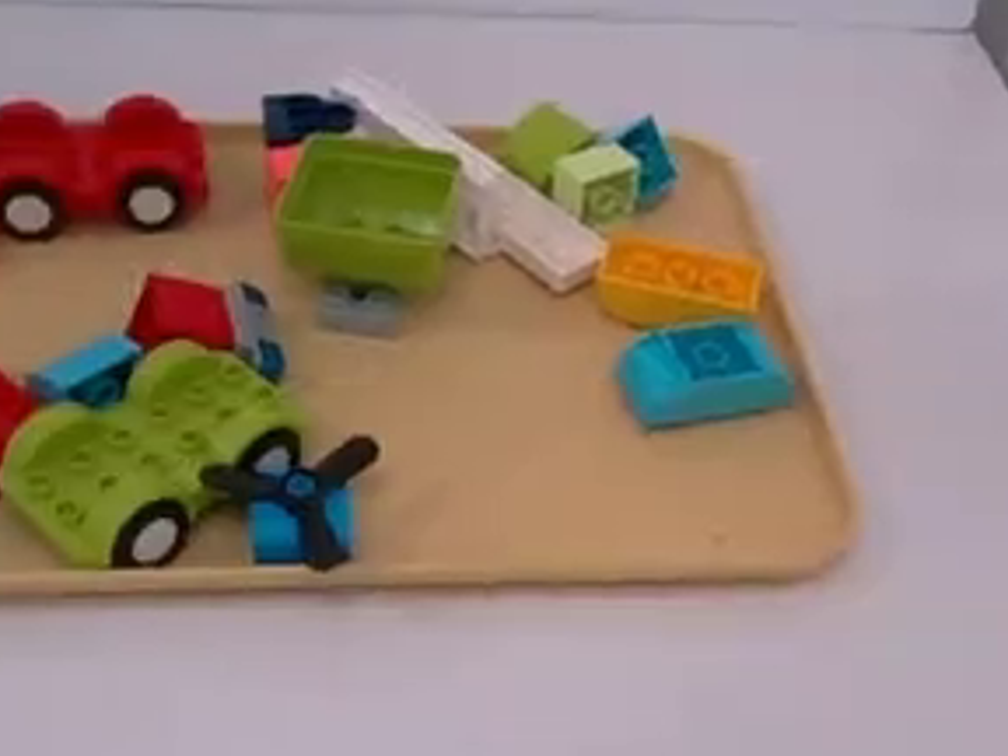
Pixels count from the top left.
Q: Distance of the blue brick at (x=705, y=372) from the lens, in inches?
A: 20 inches
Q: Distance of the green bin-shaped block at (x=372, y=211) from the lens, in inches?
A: 22 inches
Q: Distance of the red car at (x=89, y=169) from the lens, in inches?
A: 22 inches
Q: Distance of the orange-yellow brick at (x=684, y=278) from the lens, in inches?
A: 22 inches
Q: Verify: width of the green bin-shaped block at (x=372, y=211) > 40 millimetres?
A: Yes
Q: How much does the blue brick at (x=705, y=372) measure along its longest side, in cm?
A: 6 centimetres
